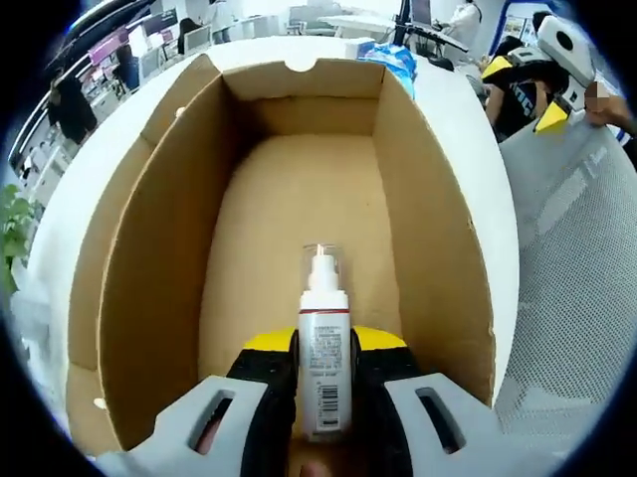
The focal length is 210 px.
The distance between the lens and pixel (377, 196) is 17.9 cm.
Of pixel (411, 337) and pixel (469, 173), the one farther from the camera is pixel (469, 173).
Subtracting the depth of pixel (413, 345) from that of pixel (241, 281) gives 3.7 cm.
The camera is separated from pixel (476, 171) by 21.3 cm.
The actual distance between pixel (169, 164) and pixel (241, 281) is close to 9.9 cm.
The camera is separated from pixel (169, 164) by 10.2 cm.
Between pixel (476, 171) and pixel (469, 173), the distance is 1.8 cm.
